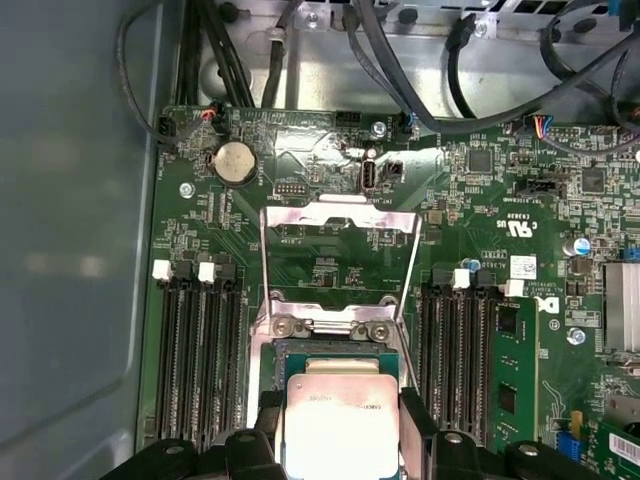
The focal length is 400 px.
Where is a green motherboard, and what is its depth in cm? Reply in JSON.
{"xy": [510, 352], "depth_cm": 17.4}
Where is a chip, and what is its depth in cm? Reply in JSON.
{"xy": [507, 395], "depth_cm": 17.3}
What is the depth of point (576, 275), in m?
0.196
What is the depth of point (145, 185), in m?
0.191
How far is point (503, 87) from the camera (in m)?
0.217
